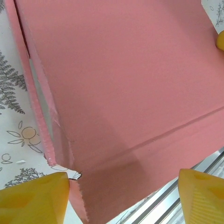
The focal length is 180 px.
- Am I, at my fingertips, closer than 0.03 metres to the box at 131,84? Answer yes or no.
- no
